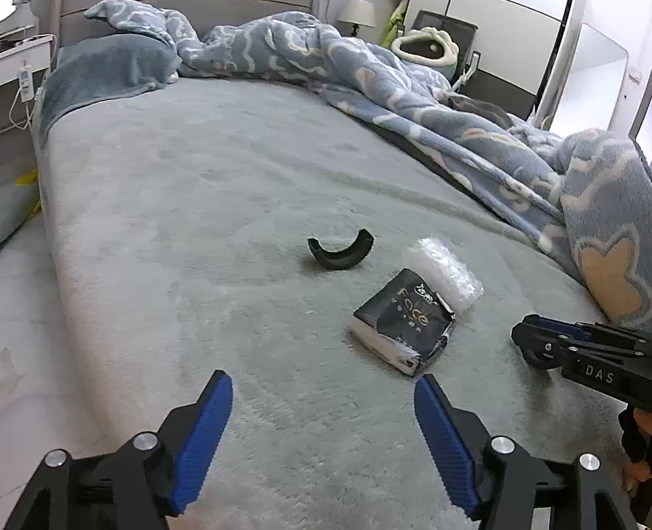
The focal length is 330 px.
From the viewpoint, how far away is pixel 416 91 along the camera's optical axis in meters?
0.660

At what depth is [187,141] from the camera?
0.415 metres

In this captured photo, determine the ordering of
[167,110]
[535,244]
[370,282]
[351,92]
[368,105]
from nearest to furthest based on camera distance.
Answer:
1. [370,282]
2. [535,244]
3. [167,110]
4. [368,105]
5. [351,92]

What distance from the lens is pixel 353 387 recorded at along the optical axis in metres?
0.183

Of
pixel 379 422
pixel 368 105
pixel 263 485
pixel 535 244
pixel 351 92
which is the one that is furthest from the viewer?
pixel 351 92

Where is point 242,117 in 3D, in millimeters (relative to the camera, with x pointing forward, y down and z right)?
(530, -264, -145)

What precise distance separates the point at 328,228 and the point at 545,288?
0.804ft

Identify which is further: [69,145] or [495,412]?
[69,145]

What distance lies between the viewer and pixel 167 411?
159 mm

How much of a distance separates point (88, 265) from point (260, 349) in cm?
18.4

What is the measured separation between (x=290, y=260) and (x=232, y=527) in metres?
0.193

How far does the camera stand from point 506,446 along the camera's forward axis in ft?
0.216

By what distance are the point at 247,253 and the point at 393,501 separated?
20.3cm

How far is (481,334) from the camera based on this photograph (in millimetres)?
234

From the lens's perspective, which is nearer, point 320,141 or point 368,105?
point 320,141

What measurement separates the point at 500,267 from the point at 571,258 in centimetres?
12.6

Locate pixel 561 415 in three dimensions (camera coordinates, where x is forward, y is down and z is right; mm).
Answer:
(182, 108, 179)

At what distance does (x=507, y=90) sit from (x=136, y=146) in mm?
2096

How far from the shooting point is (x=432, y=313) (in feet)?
0.731

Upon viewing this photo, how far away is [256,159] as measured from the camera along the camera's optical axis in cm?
39.4

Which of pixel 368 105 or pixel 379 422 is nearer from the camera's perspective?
pixel 379 422

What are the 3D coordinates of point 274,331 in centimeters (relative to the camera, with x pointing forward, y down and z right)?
(20.5, 4.2, -3.3)

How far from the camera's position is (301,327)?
0.691ft
